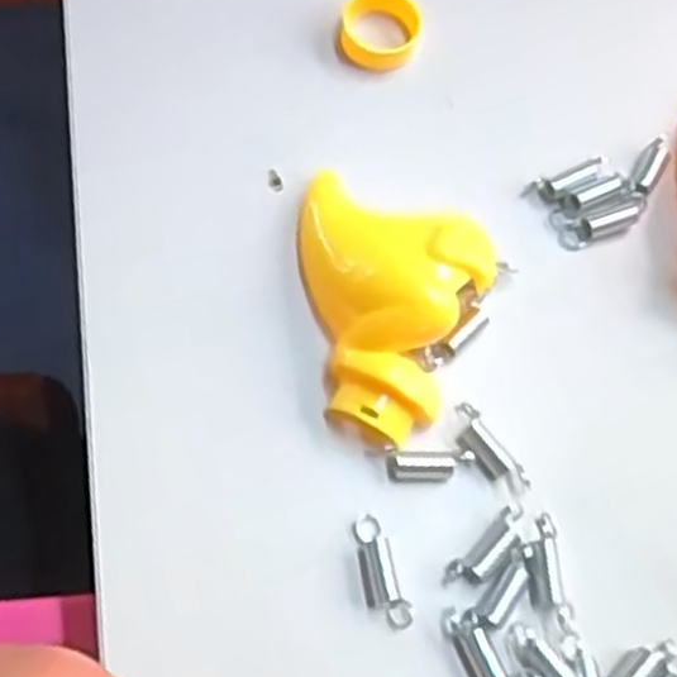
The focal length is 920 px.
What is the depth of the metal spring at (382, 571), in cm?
23.9
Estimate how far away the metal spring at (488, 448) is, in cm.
25.4
